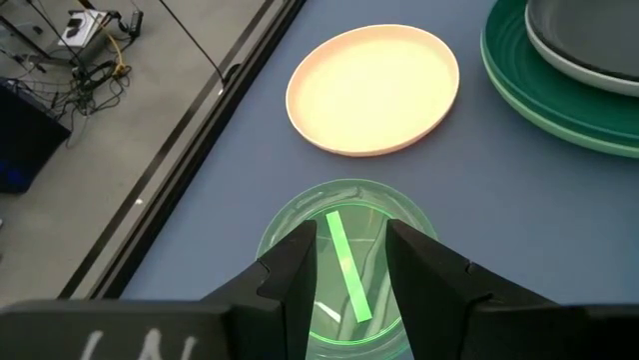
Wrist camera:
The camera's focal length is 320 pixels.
Comparing the spot at pixel x=304, y=313 with the spot at pixel x=422, y=102, the object at greater depth is the spot at pixel x=422, y=102.
The z-distance from the camera to the spot at pixel x=73, y=131 is 204.0 centimetres.
A straight line from the spot at pixel x=78, y=79 to the spot at pixel x=141, y=107 would be 66.4 centimetres long.
In this image, the spot at pixel x=78, y=79 is behind the spot at pixel x=602, y=246 by roughly 196.6 centimetres.
The z-distance from the camera to the spot at pixel x=339, y=31 is 44.0 centimetres.
The spot at pixel x=141, y=107 has a depth from the camera of 196.9 centimetres.
From the spot at pixel x=422, y=102 to the spot at pixel x=602, y=246 it is 19.4 centimetres.
